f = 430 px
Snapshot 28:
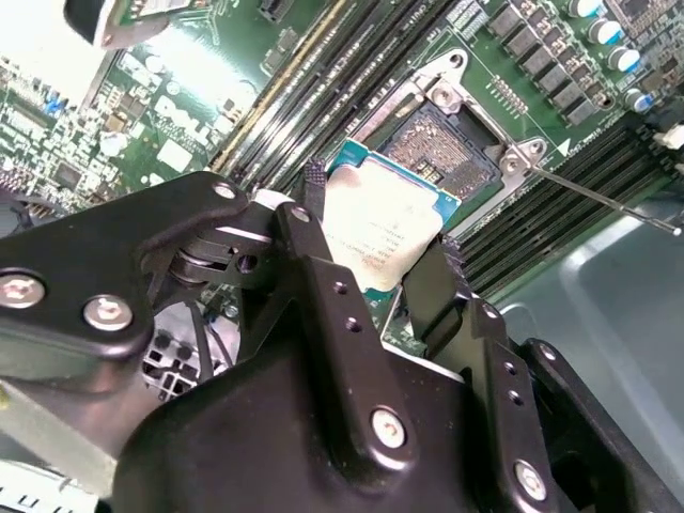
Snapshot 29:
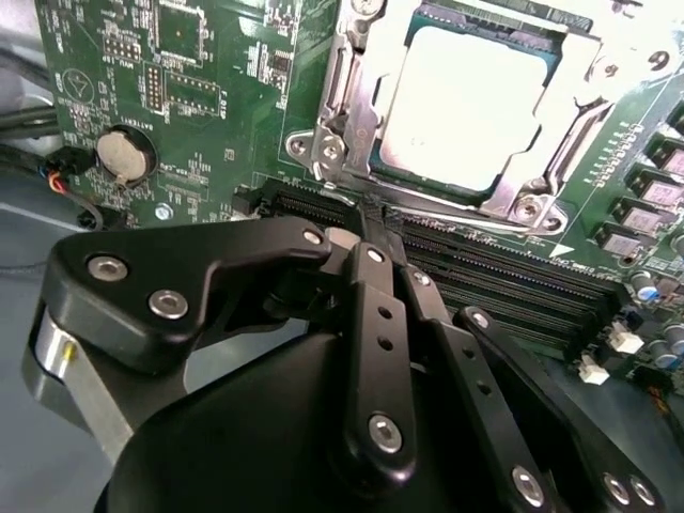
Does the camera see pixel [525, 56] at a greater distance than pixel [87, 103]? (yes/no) No
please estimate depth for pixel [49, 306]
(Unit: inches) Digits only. 2.8
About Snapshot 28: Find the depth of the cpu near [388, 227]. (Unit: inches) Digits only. 5.7
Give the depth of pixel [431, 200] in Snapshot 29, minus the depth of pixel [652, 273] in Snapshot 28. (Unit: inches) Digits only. -1.6
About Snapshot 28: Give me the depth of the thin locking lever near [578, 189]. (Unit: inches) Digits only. 6.5
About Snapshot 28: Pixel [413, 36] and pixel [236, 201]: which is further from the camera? pixel [413, 36]
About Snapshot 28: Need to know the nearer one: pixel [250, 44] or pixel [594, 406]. pixel [594, 406]
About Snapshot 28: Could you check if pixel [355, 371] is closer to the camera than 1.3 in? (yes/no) No
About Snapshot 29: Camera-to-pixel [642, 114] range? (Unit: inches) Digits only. 4.9
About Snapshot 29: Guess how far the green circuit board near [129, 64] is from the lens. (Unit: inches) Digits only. 5.7
